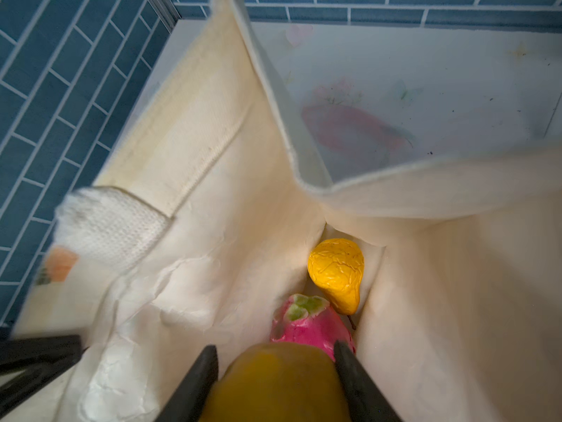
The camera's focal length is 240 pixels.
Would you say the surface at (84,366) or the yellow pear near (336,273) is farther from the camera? The yellow pear near (336,273)
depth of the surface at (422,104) 36.7 cm
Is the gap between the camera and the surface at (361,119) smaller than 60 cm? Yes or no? Yes
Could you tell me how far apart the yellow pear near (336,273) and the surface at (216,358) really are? 18.7 cm
